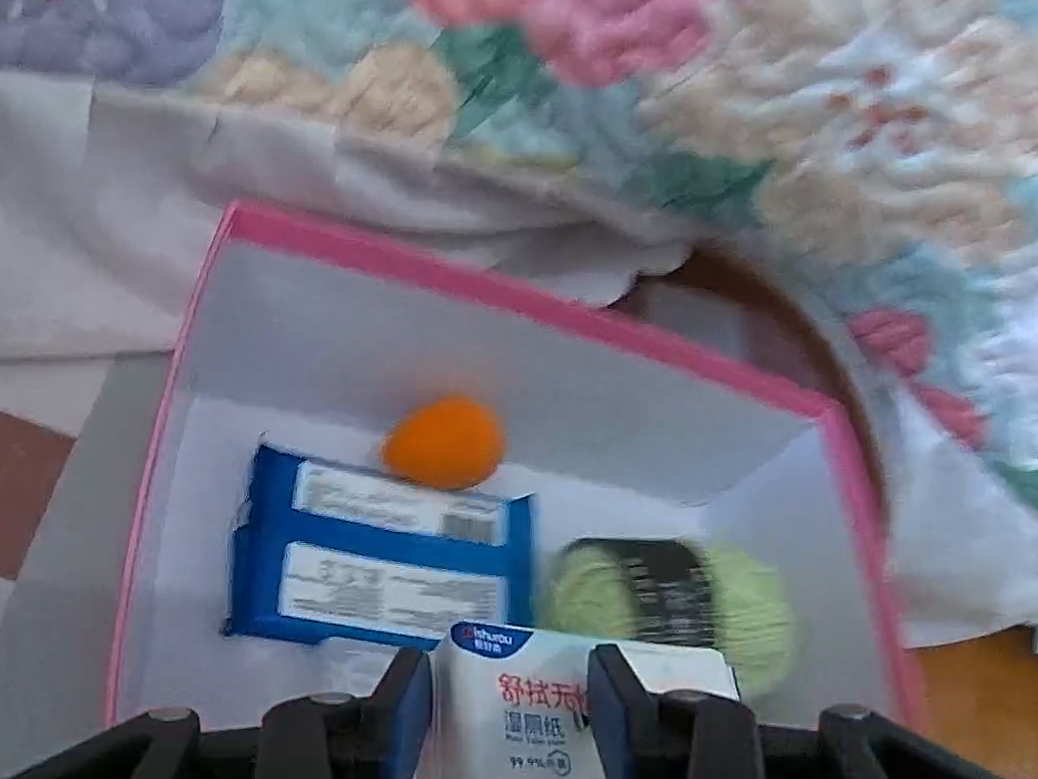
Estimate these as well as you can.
Q: Disregarding distance from the camera, which is smaller: the blue wipes pack at (338,550) or the orange sponge? Answer in JSON.
A: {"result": "orange sponge"}
Q: When the white tissue pack at (509,752) is the comparison point, does the orange sponge sit farther from the camera or closer to it? Answer in JSON.
A: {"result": "farther"}
Q: The white tissue pack at (509,752) is where the blue wipes pack at (338,550) has to end up. Which way does it move, left or right? Answer in JSON.
A: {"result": "right"}
Q: When the white tissue pack at (509,752) is moved to the orange sponge, is the motion up or down in the image? Answer in JSON.
A: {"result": "up"}
Q: Tell me whether the blue wipes pack at (338,550) needs to go down or up in the image to reach the white tissue pack at (509,752). Answer in JSON.
A: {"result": "down"}
Q: If the blue wipes pack at (338,550) is the reference, is the white tissue pack at (509,752) closer to the camera or farther away? Answer in JSON.
A: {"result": "closer"}
